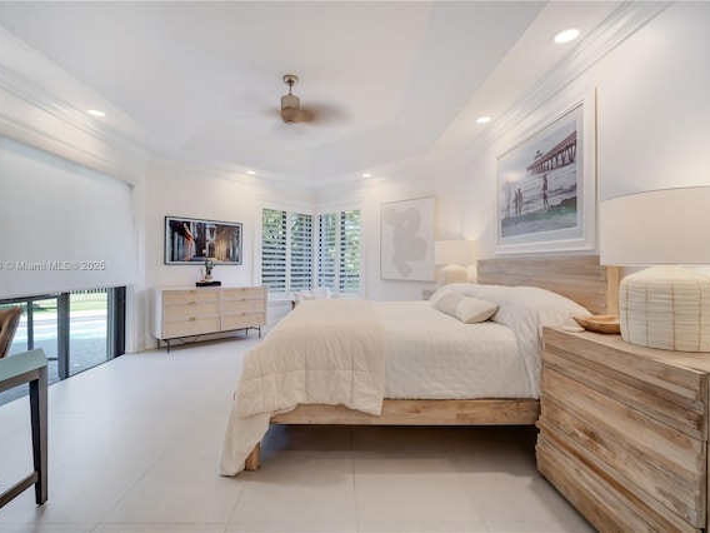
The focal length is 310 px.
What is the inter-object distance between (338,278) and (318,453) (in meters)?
3.91

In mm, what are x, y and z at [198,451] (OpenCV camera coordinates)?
(-948, 1108, 1853)

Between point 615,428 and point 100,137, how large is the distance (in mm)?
4637

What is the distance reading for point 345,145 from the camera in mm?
4188

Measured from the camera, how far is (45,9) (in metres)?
1.83

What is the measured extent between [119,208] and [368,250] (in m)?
3.44

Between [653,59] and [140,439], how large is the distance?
3.66m

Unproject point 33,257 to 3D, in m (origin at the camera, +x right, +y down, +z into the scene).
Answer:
(-2.68, -0.08, 2.51)

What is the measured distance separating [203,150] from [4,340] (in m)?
3.31

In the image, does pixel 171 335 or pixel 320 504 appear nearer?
pixel 320 504

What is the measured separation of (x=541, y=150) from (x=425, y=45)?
122cm

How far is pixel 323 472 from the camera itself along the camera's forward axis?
1.71m

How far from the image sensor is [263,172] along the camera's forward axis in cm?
489

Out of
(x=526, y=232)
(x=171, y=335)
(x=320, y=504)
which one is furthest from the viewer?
(x=171, y=335)

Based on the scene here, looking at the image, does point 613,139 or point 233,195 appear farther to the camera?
point 233,195

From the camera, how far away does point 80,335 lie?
3.21 m

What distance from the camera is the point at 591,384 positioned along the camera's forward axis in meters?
1.39

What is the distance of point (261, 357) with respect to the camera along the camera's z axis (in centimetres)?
169

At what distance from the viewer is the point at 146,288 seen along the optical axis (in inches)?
155

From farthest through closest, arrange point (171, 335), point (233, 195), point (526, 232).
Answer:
point (233, 195), point (171, 335), point (526, 232)

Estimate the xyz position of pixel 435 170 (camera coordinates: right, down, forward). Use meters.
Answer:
(1.12, -1.35, 4.45)

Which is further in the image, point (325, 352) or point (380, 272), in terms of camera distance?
point (380, 272)

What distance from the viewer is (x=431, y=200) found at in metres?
4.43
